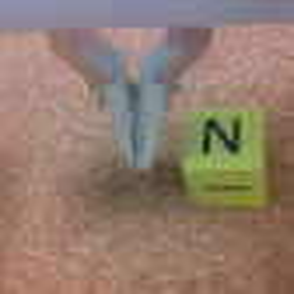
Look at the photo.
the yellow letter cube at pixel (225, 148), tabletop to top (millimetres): 44
